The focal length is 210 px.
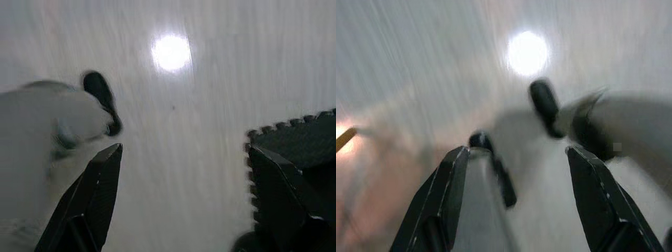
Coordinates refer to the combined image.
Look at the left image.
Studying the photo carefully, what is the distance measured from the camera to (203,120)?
2.185 feet

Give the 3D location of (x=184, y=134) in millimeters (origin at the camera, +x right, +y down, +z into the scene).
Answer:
(50, 33, 662)

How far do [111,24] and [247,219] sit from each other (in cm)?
75.5

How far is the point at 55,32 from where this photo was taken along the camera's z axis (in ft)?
1.81

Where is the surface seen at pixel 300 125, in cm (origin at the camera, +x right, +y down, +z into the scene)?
(40.3, 0.7, 64.9)

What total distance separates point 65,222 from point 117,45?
58.6 centimetres

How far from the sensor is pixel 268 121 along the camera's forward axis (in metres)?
0.67

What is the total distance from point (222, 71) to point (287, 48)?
21.8cm

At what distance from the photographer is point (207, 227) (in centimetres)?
72.2

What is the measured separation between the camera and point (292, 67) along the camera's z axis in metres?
0.67

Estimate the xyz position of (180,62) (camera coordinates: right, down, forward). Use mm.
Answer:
(37, -178, 625)

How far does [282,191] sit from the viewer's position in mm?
79

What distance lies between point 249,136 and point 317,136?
0.21m

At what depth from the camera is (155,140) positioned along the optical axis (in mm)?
650

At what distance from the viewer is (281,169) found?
0.08 metres

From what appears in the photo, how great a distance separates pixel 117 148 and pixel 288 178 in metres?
0.07

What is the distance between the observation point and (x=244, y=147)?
700mm

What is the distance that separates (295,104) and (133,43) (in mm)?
540
